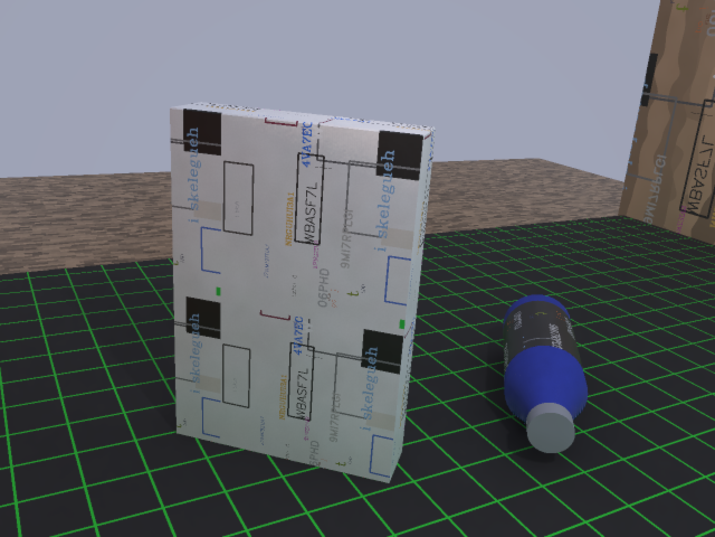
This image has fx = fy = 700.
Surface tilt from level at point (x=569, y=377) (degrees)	39
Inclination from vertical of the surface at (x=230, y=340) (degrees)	0
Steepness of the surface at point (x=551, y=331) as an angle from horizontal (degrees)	5
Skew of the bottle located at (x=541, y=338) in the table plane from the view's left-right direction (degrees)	79
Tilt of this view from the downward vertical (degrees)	71
